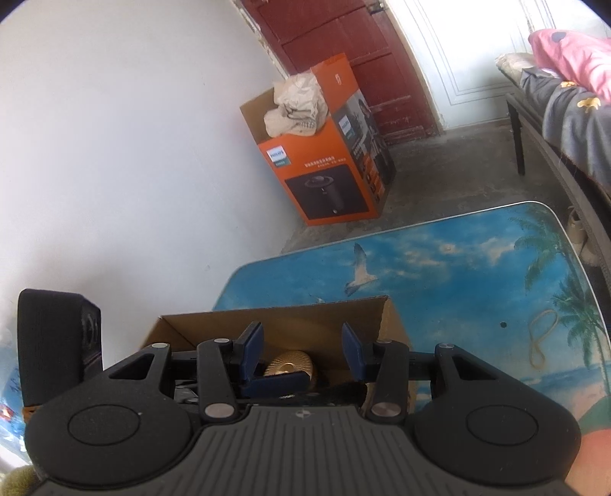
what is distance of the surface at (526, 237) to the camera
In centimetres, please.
Looks like 27.2cm.

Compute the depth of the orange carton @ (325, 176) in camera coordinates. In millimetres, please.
Around 1223mm.

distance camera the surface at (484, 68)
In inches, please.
44.1in or so.

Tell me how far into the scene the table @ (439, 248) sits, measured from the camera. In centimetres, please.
It's roughly 34.2cm from the lens.

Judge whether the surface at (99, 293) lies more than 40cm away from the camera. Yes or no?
Yes.

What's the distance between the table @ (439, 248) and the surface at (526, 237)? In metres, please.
Around 0.120m.

